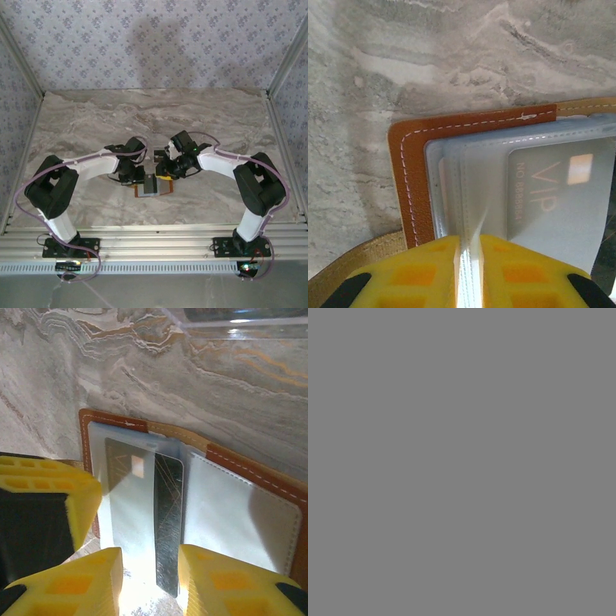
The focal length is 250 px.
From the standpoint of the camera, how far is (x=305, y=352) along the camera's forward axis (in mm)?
81

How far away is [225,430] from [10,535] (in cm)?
10.6

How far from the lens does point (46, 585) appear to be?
0.208 feet

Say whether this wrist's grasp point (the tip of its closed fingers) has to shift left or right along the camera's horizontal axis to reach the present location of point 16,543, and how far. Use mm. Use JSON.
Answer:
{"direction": "left", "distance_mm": 62}

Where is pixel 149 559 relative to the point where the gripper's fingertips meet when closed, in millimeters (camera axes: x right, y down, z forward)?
(-2, 24, 59)

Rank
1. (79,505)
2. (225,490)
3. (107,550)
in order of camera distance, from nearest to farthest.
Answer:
(107,550)
(225,490)
(79,505)

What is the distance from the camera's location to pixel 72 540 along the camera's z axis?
13.2 cm

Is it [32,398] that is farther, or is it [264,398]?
[32,398]

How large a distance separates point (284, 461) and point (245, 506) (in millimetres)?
23

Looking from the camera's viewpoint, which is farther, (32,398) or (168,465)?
(32,398)

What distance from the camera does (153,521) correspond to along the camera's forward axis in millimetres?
138

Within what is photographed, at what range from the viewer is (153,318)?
11.3 cm

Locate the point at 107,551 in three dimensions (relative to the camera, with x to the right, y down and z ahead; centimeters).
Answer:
(-1.6, 3.0, 8.5)

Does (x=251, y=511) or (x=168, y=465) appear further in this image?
(x=168, y=465)

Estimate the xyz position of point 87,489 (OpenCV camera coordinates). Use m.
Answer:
(-0.038, 0.015, 0.141)

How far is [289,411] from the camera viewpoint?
9.0cm

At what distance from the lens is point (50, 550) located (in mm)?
126

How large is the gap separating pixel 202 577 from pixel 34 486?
0.10m

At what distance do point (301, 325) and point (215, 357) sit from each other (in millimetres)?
30

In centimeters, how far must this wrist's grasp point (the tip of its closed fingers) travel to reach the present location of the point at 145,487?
4.7

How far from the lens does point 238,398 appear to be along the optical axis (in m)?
0.10

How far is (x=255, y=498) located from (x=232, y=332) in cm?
6.3

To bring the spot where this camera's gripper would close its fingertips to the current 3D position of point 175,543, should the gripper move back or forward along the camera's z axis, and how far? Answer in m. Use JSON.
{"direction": "forward", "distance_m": 0.039}

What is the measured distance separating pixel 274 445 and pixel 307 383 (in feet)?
0.08

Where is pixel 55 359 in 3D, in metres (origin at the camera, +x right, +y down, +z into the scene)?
(-0.068, -0.071, 0.170)

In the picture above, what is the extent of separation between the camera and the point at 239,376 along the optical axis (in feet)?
0.32

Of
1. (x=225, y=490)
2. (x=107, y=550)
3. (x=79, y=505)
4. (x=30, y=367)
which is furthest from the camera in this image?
(x=30, y=367)
